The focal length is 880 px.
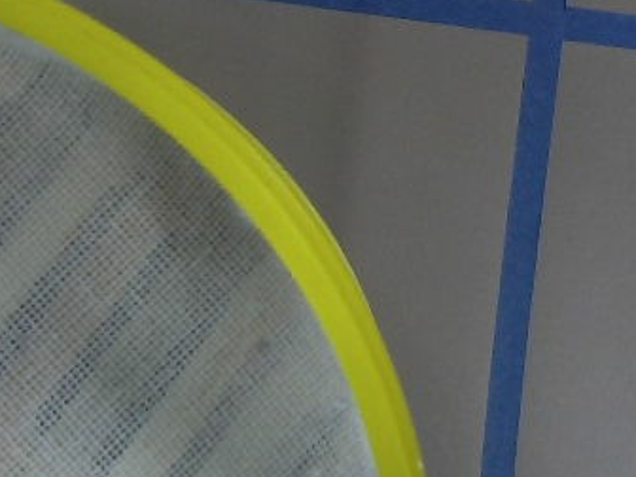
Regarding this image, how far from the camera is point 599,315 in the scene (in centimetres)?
25.7

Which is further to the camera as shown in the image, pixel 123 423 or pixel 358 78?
pixel 358 78

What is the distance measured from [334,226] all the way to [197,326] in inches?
3.62

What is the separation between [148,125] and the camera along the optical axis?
0.533 ft

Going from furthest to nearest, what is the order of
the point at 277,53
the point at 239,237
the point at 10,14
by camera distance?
the point at 277,53 > the point at 239,237 > the point at 10,14

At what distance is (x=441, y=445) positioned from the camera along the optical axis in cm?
25.7

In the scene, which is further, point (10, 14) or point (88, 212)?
point (88, 212)

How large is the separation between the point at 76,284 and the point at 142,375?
0.84 inches

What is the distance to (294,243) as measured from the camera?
137 mm

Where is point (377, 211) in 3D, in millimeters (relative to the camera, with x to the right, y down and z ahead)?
(17, -8, 253)

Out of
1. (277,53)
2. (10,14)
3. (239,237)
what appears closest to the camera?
(10,14)

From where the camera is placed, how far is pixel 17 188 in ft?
0.55

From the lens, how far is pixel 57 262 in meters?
0.17

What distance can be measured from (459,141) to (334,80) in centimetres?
4.0

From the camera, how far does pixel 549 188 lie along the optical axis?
0.26 metres

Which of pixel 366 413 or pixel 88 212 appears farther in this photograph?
pixel 88 212

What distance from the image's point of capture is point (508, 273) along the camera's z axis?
25.6cm

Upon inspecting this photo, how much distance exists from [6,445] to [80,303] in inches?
1.23

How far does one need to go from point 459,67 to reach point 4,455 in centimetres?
15.8

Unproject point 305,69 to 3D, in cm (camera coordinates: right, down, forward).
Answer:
(-0.3, -4.8, 25.1)

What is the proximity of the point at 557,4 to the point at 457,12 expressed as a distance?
0.097ft

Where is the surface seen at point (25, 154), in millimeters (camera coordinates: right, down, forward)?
(-55, -16, 166)

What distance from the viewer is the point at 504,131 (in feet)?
0.83
